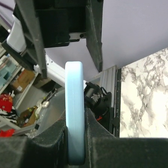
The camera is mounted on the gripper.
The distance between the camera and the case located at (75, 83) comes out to 9.5 centimeters.
